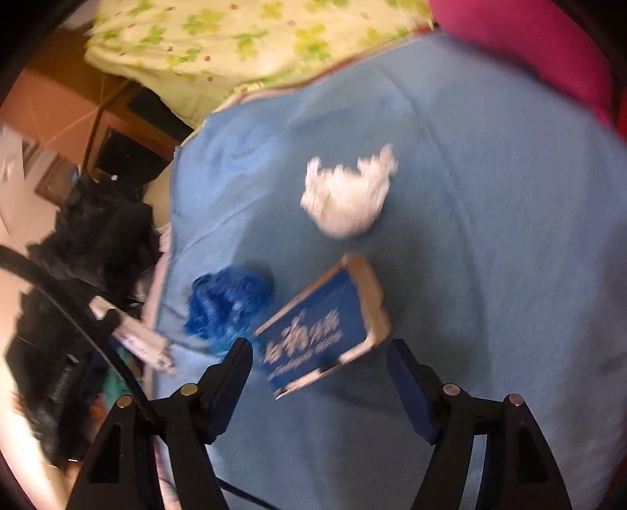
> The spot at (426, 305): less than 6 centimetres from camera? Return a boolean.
False
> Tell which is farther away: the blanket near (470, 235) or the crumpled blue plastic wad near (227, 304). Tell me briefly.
the crumpled blue plastic wad
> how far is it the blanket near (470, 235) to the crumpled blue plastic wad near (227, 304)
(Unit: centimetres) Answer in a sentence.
It comes to 20.0 centimetres.
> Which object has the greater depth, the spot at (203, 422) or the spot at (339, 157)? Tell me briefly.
the spot at (339, 157)
